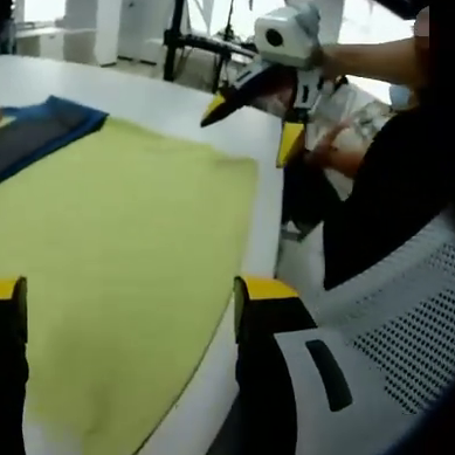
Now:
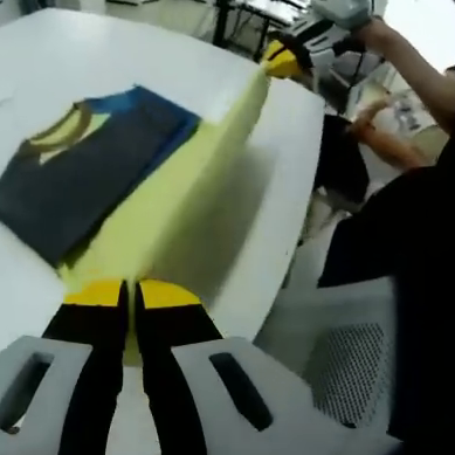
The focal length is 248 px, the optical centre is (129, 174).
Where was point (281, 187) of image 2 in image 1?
[241, 190]
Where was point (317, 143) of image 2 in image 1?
[277, 151]
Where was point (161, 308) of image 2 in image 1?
on the gripper
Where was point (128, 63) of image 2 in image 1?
[66, 91]
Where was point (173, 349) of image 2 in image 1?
on the gripper
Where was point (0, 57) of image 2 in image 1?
out of view
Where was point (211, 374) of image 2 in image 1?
on the gripper
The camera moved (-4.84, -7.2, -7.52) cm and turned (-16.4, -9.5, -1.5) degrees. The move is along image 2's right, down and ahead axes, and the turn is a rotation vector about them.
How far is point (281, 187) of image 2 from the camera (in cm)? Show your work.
Same point in image 1: (241, 190)
Lens distortion: too large to triangulate
Depth by eye: about 32.1 cm
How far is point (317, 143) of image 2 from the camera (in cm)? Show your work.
Same point in image 1: (277, 151)
Lens distortion: too large to triangulate
Depth by eye: about 38.5 cm
